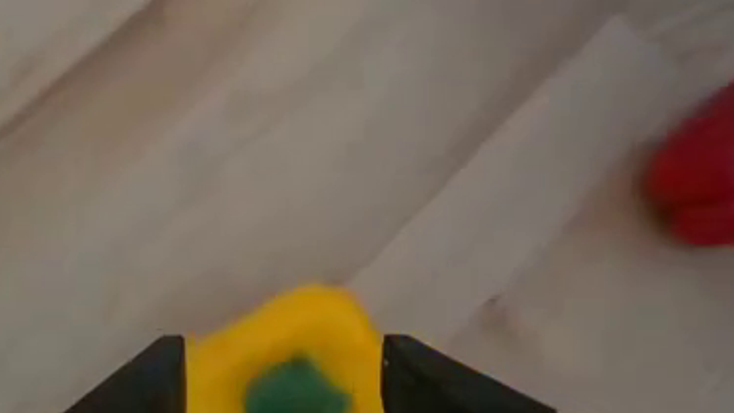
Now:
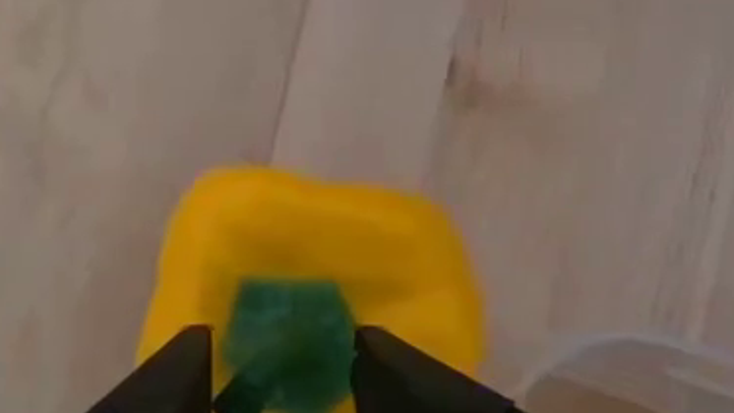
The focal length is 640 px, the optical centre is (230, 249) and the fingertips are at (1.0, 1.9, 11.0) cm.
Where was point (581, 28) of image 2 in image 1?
[590, 328]
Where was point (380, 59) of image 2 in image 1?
[453, 265]
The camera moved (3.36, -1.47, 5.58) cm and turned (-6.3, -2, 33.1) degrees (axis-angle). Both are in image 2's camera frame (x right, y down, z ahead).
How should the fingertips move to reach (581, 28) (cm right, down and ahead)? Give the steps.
In image 1: (590, 328)
Lens distortion: small
With the camera's turn undone = (590, 328) rotated by (6.3, 2, -33.1) degrees = (587, 40)
Disparity in y = 40 - 28 = 12 px
Pixels from centre = 40 - 249 = -209 px
Depth = (focal length * move down - pixels from centre * move ahead) / disparity = (640 * (-1.47) - (-209) * 5.58) / 12 = (-940.8 - (-1166.22)) / 12 = 225.42 / 12 = 18.8 cm
Right of the camera ~ 10.4 cm
Down from the camera ~ -6.6 cm
From the fingertips = (right, down, depth) - fingertips = (10.4, -6.6, 18.8) - (1.0, 1.9, 11.0) = (9.4, -8.5, 7.8) cm
Between the fingers? no
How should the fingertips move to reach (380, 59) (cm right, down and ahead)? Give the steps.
In image 1: (453, 265)
Lens distortion: small
With the camera's turn undone = (453, 265) rotated by (6.3, 2, -33.1) degrees = (432, 64)
Disparity in x = 432 - 380 = 52 px
Pixels from centre = 432 - 230 = 202 px
Depth = (focal length * move right - pixels from centre * move ahead) / disparity = (640 * 3.36 - 202 * 5.58) / 52 = (2150.4 - 1127.16) / 52 = 1023.24 / 52 = 19.7 cm
Right of the camera = (x - centre x) * depth / focal length = (380 - 230) * 19.7 / 640 = 4.6 cm
Down from the camera = (y - centre y) * depth / focal length = (59 - 249) * 19.7 / 640 = -5.8 cm
From the fingertips = (right, down, depth) - fingertips = (4.6, -5.8, 19.7) - (1.0, 1.9, 11.0) = (3.6, -7.7, 8.7) cm
Between the fingers? no
